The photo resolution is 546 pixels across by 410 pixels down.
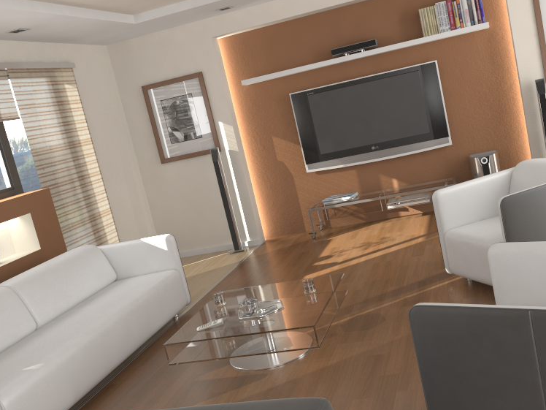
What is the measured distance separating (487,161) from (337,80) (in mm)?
1807

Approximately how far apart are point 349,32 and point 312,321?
4146mm

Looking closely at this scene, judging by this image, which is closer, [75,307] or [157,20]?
[75,307]

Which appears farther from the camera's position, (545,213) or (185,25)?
(185,25)

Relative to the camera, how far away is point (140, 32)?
692cm

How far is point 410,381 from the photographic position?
3.18 meters

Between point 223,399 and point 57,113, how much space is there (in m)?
3.76

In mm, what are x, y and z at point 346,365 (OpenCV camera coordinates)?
(405, 886, 3551)

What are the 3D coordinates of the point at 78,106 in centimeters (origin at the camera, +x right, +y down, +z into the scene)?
(-193, -98, 657)

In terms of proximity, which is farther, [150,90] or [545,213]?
[150,90]

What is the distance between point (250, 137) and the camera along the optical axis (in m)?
7.33

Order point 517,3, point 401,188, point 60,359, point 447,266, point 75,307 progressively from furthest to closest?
point 401,188 → point 517,3 → point 75,307 → point 447,266 → point 60,359

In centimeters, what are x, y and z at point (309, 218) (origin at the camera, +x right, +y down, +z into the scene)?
(39, 14, 687)

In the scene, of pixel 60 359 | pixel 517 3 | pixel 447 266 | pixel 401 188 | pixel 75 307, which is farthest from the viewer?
pixel 401 188

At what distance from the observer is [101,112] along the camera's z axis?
698 centimetres

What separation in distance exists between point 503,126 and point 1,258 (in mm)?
4887

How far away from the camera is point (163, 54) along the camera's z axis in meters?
7.15

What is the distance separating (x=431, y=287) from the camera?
4.49m

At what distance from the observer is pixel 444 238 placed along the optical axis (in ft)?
14.6

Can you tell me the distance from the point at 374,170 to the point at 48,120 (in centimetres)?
332

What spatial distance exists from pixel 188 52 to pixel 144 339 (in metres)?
3.60

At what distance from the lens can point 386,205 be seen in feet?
22.5

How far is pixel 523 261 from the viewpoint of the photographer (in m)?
2.74
